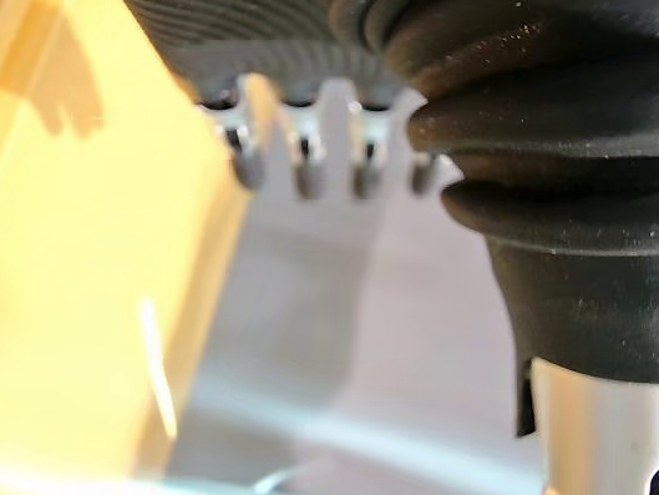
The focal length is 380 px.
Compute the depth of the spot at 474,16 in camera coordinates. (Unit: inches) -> 2.2 in from the camera.
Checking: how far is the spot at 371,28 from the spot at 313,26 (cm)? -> I get 1.3 cm.
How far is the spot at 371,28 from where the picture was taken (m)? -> 0.069 m or so.
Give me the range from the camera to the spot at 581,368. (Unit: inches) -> It's about 3.2 in away.
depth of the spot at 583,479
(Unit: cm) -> Depth: 8.9 cm.
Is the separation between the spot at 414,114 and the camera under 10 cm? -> Yes.
